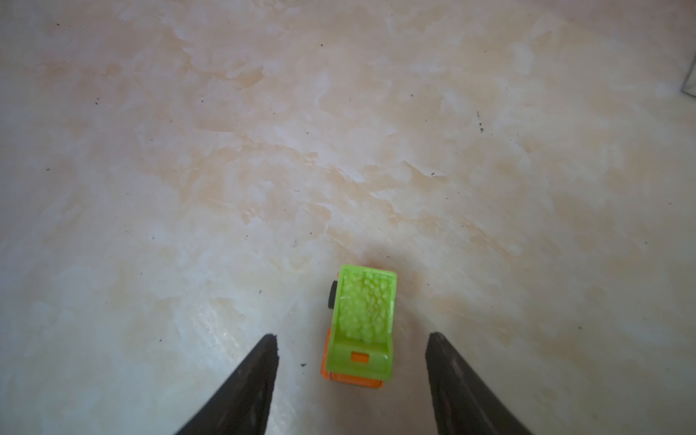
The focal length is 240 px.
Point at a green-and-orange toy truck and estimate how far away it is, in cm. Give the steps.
Location: (359, 349)
Edges: (331, 323), (392, 330)
Apparent span = √((392 - 331)² + (330 - 323)²) = 61 px
Real span ≈ 2.5 cm
Distance from the camera = focal length × real span / apparent span = 240 × 2.5 / 61 = 9.8 cm
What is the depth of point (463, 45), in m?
0.171
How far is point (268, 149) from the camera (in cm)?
15.9
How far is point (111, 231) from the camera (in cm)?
15.0
